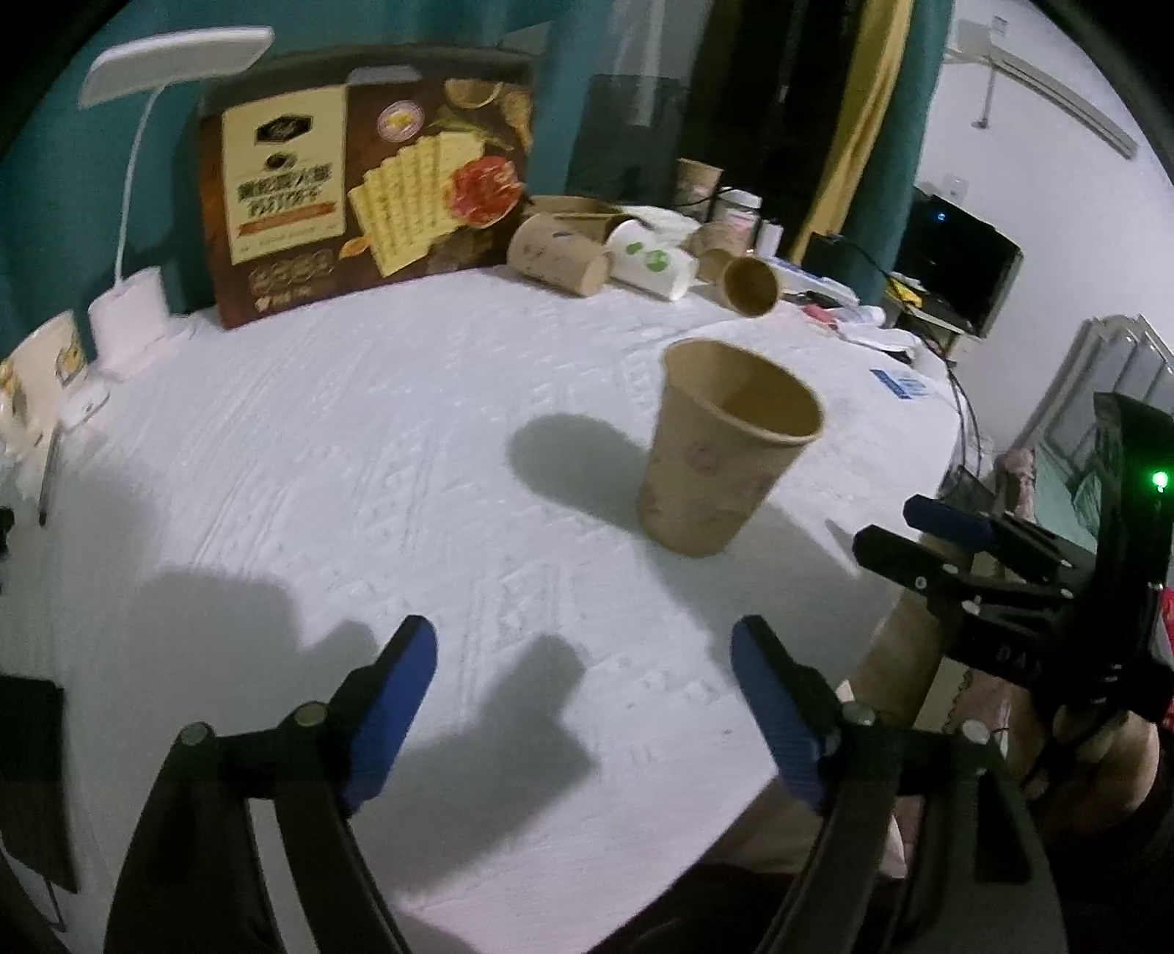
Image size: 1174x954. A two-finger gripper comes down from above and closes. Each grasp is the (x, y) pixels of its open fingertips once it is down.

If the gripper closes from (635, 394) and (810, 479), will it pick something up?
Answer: Yes

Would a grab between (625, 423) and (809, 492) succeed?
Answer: Yes

